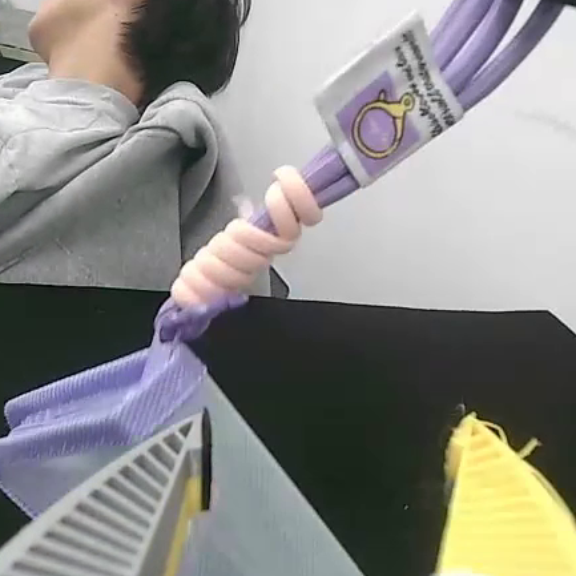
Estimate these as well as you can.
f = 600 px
required jaw opening for the small tag at pixel [387, 103]: 3.6 centimetres.
